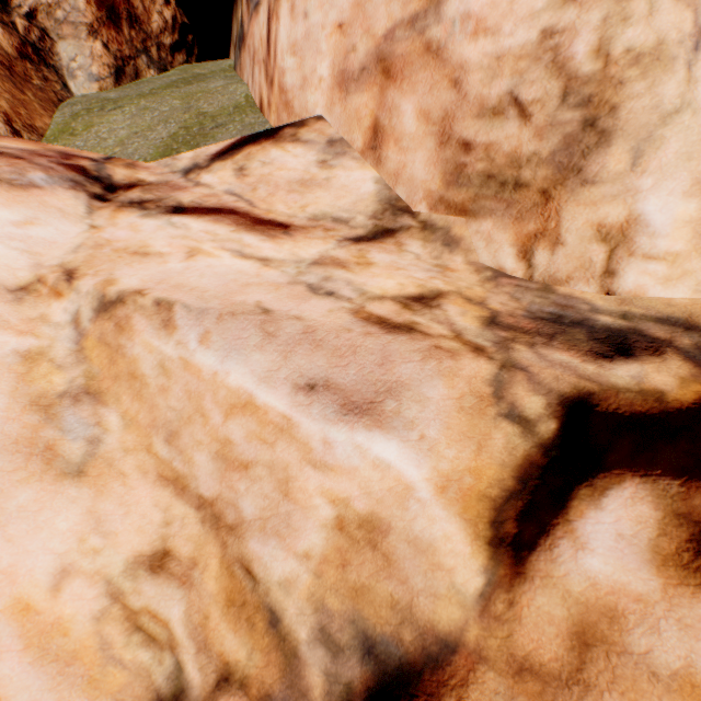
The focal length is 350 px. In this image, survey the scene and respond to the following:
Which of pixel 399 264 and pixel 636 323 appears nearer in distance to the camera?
pixel 636 323

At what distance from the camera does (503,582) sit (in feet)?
6.30

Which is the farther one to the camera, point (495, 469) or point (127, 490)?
point (127, 490)

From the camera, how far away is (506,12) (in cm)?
325

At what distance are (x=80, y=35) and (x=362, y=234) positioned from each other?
34.7 feet

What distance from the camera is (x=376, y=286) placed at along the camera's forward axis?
3.46 meters

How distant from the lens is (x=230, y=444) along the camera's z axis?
290 centimetres

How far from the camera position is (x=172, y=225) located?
4293 mm

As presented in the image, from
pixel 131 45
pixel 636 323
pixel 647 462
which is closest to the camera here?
pixel 647 462

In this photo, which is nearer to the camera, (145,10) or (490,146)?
(490,146)

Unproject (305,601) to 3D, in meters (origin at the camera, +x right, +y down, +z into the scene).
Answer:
(-0.29, 1.60, 2.23)

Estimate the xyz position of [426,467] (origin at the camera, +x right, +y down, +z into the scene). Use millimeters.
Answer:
(556, 852, 2559)

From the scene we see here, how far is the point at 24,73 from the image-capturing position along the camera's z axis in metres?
8.16

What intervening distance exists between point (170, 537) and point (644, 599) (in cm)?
305

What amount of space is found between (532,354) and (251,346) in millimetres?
2245

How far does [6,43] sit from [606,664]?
1359cm

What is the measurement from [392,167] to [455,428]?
3596mm

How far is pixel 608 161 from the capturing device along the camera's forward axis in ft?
9.31

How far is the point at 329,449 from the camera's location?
2725mm

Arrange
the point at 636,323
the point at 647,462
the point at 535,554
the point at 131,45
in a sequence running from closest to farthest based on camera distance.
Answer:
the point at 535,554 → the point at 647,462 → the point at 636,323 → the point at 131,45

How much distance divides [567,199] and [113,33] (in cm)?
1255

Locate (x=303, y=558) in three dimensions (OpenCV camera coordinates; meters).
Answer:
(-0.32, 1.42, 2.40)

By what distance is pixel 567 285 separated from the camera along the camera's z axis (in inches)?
127
